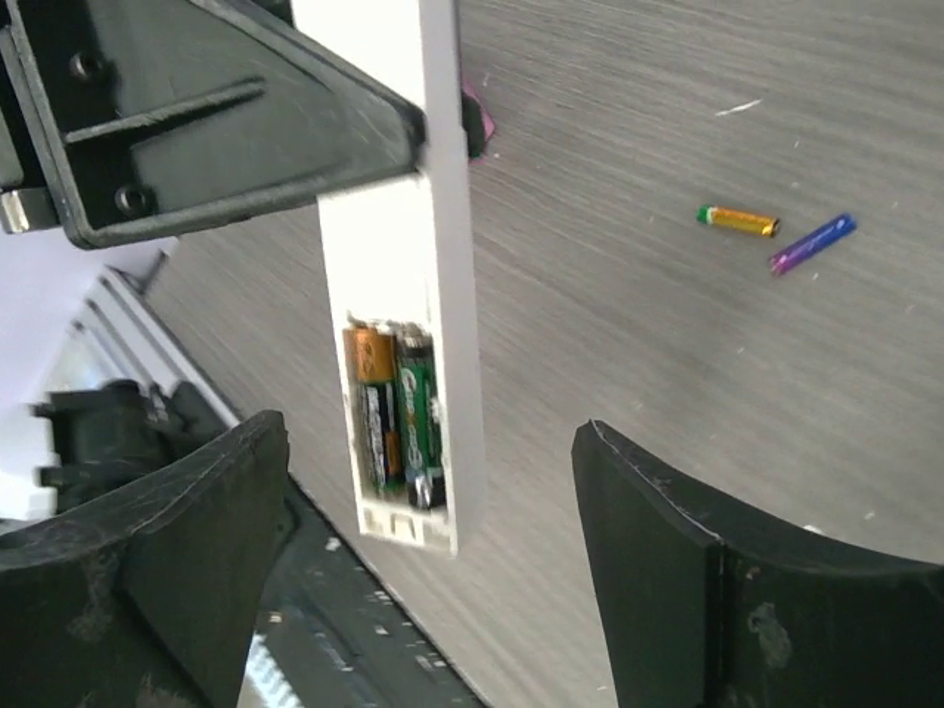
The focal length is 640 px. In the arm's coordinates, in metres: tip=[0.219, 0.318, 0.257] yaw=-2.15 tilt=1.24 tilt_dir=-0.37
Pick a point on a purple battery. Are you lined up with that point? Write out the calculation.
Purple battery: at (840, 227)
Where the gripper would land if it went straight down: (428, 428)
Offset right in the image ≈ 0.104 m
Offset up in the image ≈ 0.132 m
Image right, in the arm's axes = (cos(yaw), sin(yaw)) = (cos(-2.15), sin(-2.15)) = (-0.547, -0.837)
Image up, in the arm's axes = (-sin(yaw), cos(yaw)) = (0.837, -0.547)
Move = offset right * image right + offset up * image up = 0.104 * (-0.547, -0.837) + 0.132 * (0.837, -0.547) = (0.054, -0.159) m
Goal = tip + move = (0.219, 0.318) + (0.054, -0.159) = (0.273, 0.159) m
Distance to move = sqrt(0.054^2 + (-0.159)^2) = 0.168 m
Lined up (within 0.02 m)? 0.168 >= 0.02, so no
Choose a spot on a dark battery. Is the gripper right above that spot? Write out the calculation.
Dark battery: at (370, 345)
Where the gripper would land if it went straight down: (428, 428)
Offset right in the image ≈ -0.008 m
Offset up in the image ≈ 0.018 m
Image right, in the arm's axes = (cos(yaw), sin(yaw)) = (cos(-2.15), sin(-2.15)) = (-0.547, -0.837)
Image up, in the arm's axes = (-sin(yaw), cos(yaw)) = (0.837, -0.547)
Move = offset right * image right + offset up * image up = -0.008 * (-0.547, -0.837) + 0.018 * (0.837, -0.547) = (0.019, -0.003) m
Goal = tip + move = (0.219, 0.318) + (0.019, -0.003) = (0.238, 0.315) m
Distance to move = sqrt(0.019^2 + (-0.003)^2) = 0.019 m
Lined up (within 0.02 m)? 0.019 < 0.02, so yes
